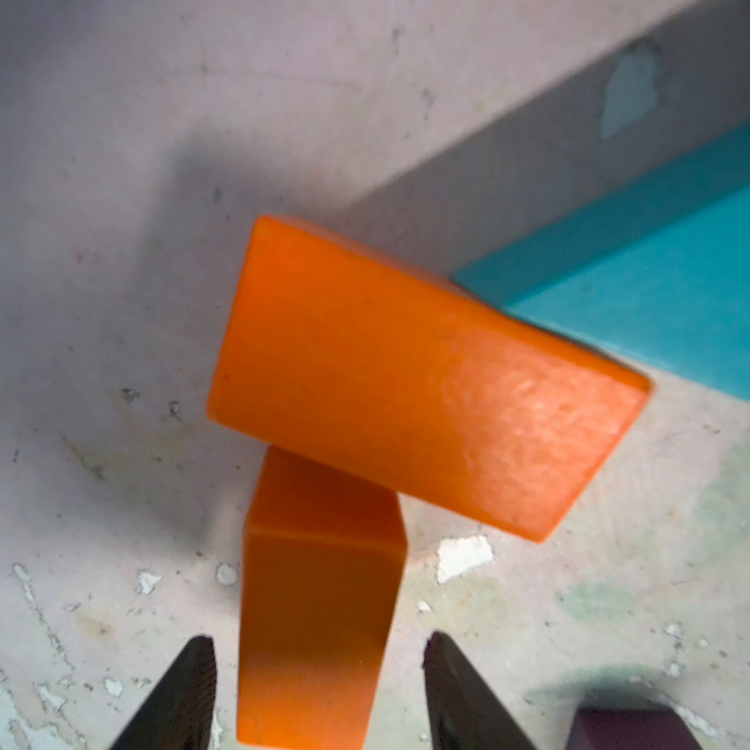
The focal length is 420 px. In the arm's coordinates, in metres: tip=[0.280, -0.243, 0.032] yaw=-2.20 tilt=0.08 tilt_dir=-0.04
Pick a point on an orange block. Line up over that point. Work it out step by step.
Orange block: pixel (454, 430)
Where the gripper would land: (322, 628)
Error right in the image: about 0.019 m
Error up in the image: about 0.055 m
Image right, in the arm's axes = (cos(yaw), sin(yaw)) = (cos(-2.20), sin(-2.20)) = (-0.589, -0.808)
Image up, in the arm's axes = (-sin(yaw), cos(yaw)) = (0.808, -0.589)
Move = error right * image right + error up * image up = 0.019 * (-0.589, -0.808) + 0.055 * (0.808, -0.589) = (0.033, -0.048) m
Goal = tip + move = (0.280, -0.243) + (0.033, -0.048) = (0.313, -0.291) m
Distance to move = sqrt(0.033^2 + (-0.048)^2) = 0.058 m
Lined up before the move (within 0.02 m)? 0.058 >= 0.02, so no
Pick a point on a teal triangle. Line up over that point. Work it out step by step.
Teal triangle: pixel (695, 274)
Where the gripper would land: (322, 628)
Error right in the image: about 0.051 m
Error up in the image: about 0.074 m
Image right, in the arm's axes = (cos(yaw), sin(yaw)) = (cos(-2.20), sin(-2.20)) = (-0.589, -0.808)
Image up, in the arm's axes = (-sin(yaw), cos(yaw)) = (0.808, -0.589)
Move = error right * image right + error up * image up = 0.051 * (-0.589, -0.808) + 0.074 * (0.808, -0.589) = (0.030, -0.085) m
Goal = tip + move = (0.280, -0.243) + (0.030, -0.085) = (0.310, -0.328) m
Distance to move = sqrt(0.030^2 + (-0.085)^2) = 0.090 m
Lined up before the move (within 0.02 m)? 0.090 >= 0.02, so no
